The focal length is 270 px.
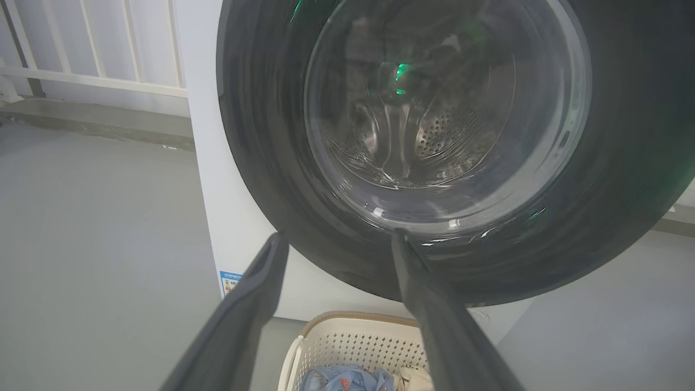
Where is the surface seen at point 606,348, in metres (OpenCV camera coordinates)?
(0.641, 0.341, 0.627)

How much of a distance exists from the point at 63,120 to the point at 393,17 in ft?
5.502

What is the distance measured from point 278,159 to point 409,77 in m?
0.199

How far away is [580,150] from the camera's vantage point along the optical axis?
0.302m

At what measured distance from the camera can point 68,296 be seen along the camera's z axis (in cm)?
54.7

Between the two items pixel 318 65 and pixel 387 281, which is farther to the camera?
pixel 387 281

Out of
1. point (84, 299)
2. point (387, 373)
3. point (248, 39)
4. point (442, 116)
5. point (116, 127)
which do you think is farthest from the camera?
point (116, 127)

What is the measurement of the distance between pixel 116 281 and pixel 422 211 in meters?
0.695

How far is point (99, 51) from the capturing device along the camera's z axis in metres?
1.134

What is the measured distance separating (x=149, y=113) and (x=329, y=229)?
1487 mm

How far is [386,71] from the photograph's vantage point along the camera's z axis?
33.6cm

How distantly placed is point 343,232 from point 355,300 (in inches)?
7.14

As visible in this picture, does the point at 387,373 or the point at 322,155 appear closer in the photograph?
the point at 322,155

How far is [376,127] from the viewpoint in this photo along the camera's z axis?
37.9 centimetres

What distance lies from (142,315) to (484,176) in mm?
696

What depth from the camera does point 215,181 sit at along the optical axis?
1.285ft

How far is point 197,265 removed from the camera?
670 millimetres

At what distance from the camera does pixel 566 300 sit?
75.5 centimetres

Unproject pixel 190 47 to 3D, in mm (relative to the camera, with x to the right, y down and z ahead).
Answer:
(-183, -191, 301)

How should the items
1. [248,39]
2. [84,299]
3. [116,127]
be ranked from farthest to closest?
1. [116,127]
2. [84,299]
3. [248,39]

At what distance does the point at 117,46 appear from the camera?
1.119 metres

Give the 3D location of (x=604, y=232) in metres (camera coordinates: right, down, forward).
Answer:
(0.323, 0.027, 0.323)
